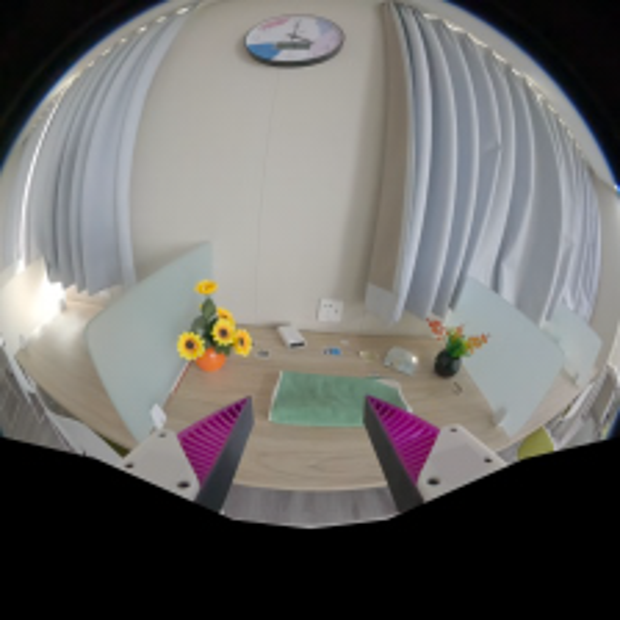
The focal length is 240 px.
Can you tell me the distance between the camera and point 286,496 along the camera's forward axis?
99.6cm

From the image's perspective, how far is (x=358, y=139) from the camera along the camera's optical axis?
25.09 inches

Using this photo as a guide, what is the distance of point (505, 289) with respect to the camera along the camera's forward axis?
94.1 cm

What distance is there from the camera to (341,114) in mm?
592

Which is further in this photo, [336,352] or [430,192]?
[336,352]

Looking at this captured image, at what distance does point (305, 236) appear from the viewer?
78.7 centimetres

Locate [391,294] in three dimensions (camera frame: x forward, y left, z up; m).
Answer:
(0.720, -0.251, 0.045)

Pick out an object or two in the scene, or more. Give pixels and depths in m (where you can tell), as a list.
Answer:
- towel (314,402): 0.578 m
- desk (305,358): 0.790 m
- round clock (292,40)

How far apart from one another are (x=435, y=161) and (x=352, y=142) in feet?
0.918

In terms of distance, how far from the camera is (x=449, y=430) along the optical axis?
0.299 feet

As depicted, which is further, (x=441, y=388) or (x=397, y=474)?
(x=441, y=388)

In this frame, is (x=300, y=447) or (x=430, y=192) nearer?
(x=300, y=447)

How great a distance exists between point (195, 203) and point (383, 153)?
0.657 m

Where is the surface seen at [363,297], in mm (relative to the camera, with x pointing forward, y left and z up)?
(899, -202, 44)

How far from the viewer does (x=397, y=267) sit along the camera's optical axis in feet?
2.263

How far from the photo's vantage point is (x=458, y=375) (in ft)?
2.507

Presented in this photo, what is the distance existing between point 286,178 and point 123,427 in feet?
2.836

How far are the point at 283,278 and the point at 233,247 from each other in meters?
0.207
